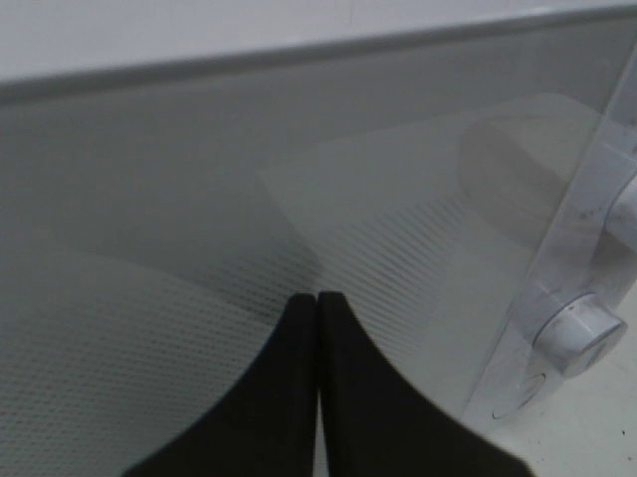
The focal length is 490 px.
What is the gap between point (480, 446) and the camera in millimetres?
61

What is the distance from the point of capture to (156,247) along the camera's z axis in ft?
0.331

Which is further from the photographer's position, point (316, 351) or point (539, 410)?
point (539, 410)

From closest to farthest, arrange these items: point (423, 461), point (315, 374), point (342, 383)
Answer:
1. point (423, 461)
2. point (342, 383)
3. point (315, 374)

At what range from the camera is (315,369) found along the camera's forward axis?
0.326 feet

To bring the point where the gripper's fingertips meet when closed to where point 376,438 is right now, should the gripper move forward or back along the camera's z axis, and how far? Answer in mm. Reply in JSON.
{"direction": "back", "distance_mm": 57}

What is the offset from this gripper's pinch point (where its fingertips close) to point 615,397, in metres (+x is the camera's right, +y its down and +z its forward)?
(0.193, 0.085, 0.199)

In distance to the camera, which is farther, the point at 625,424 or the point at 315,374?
the point at 625,424

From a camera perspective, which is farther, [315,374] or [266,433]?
[315,374]

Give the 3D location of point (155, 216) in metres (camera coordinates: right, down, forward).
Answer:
(-0.032, 0.000, 0.097)

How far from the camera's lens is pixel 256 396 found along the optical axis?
77mm

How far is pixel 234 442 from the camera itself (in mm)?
64

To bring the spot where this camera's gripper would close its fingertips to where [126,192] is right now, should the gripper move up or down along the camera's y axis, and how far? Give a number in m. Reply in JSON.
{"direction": "up", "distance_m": 0.036}

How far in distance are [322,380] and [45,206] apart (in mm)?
62

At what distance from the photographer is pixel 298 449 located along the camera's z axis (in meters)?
0.063

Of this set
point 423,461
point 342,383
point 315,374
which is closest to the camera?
point 423,461

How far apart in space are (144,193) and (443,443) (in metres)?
0.066

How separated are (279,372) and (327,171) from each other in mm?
47

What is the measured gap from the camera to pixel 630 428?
0.998 ft

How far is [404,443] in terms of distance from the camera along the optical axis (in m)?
0.062

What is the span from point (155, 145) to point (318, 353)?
0.052 meters

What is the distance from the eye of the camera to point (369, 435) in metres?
0.065

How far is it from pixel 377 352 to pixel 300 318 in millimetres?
20

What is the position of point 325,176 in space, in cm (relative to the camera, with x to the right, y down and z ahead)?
(0.2, -0.9, 11.2)

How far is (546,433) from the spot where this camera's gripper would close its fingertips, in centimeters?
24.9

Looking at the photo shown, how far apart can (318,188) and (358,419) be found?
0.186 feet

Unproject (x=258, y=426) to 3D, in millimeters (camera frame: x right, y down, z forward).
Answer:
(-8, 29, 68)
